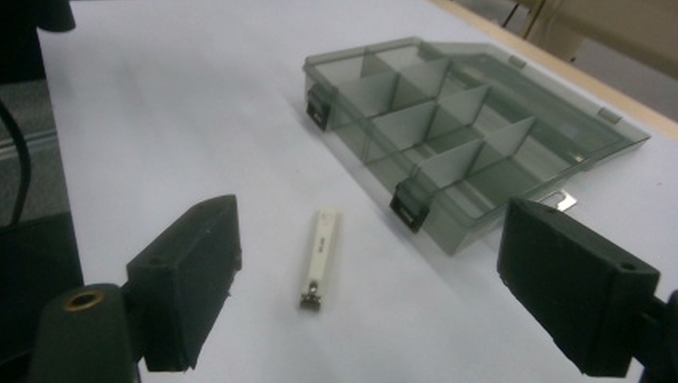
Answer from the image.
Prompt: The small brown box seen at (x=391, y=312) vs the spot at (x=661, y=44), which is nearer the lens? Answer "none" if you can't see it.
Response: none

Prompt: what is distance of the spot at (x=484, y=66) to the camera
In inches, please.
Response: Relative to the camera, the spot at (x=484, y=66) sits at a depth of 15.8 in.

